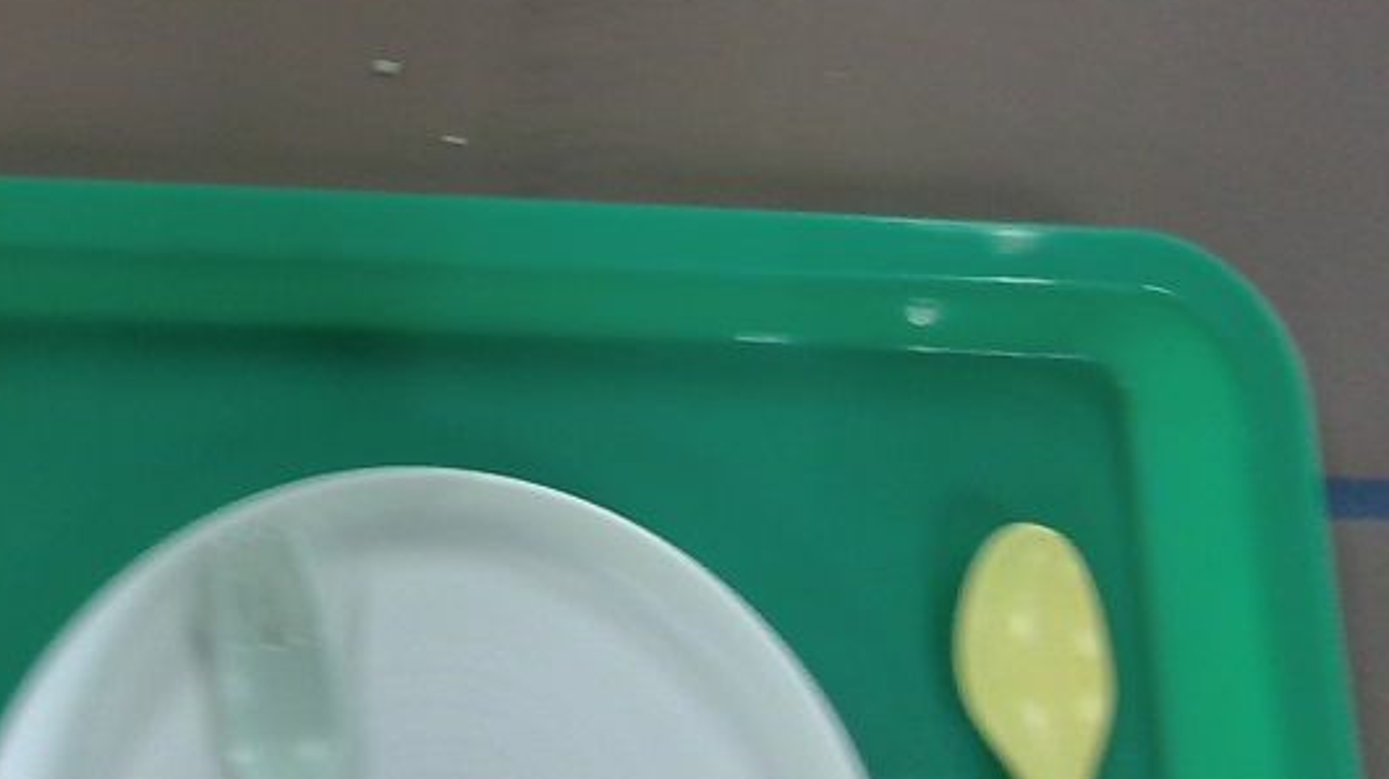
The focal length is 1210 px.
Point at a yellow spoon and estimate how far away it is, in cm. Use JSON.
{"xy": [1031, 646], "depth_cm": 27.0}
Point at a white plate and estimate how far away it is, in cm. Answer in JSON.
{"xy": [571, 709], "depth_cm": 26.4}
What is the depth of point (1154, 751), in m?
0.28
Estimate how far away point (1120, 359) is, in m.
0.29
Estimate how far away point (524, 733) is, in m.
0.26
